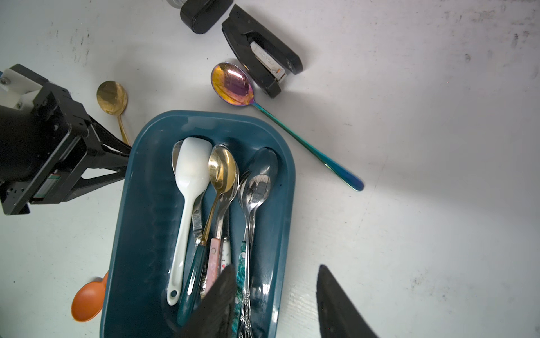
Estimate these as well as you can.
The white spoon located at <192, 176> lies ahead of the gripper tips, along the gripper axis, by 125 mm.
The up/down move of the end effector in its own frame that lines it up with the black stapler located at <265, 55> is 98 mm up.
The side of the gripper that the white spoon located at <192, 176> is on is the left.
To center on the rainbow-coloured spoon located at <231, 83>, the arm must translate left.
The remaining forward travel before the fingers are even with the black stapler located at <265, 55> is 174 mm.
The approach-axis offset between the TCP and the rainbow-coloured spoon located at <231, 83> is 174 mm.
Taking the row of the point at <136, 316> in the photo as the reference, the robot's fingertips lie above it.
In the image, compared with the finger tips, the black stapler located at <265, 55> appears higher.
